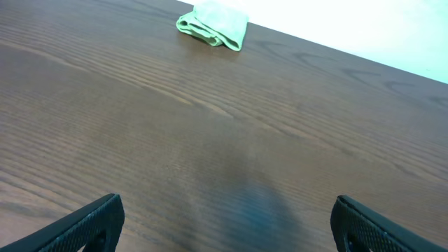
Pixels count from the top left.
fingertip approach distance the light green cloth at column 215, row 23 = 409 mm
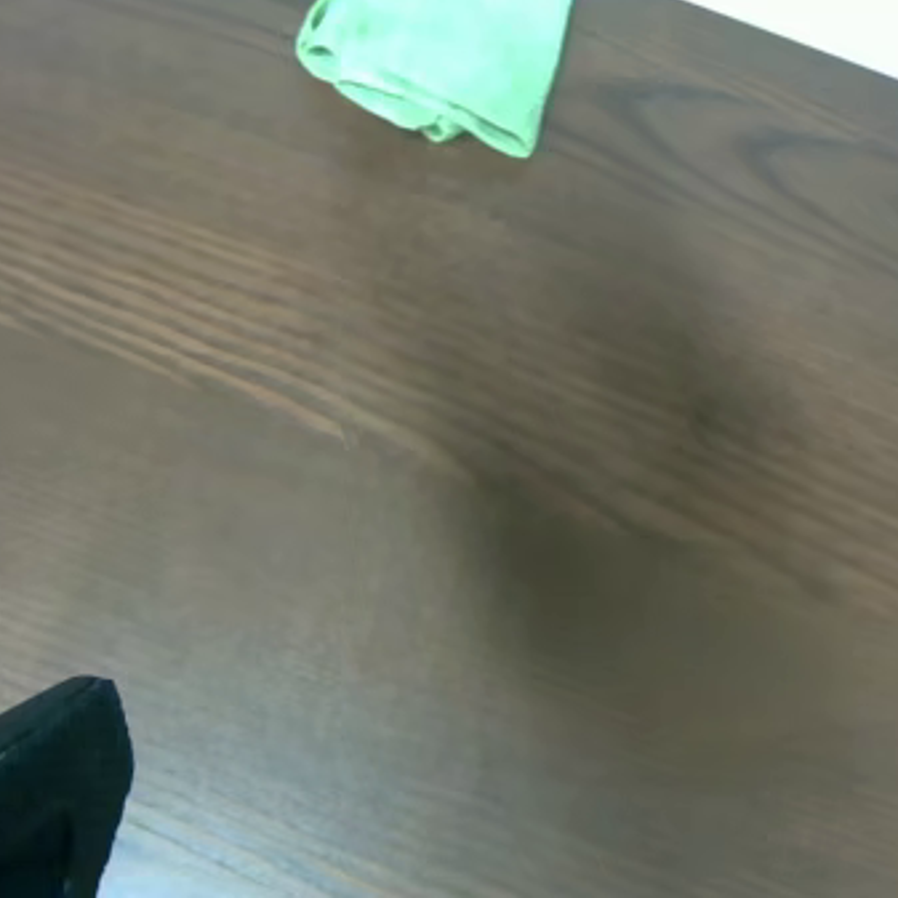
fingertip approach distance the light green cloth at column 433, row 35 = 421 mm
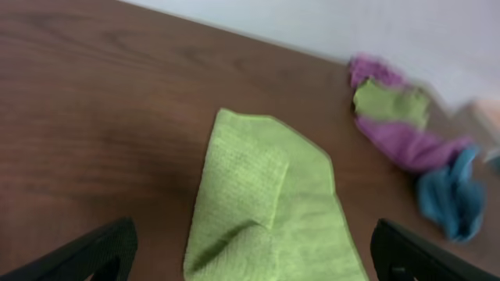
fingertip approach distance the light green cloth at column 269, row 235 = 137 mm
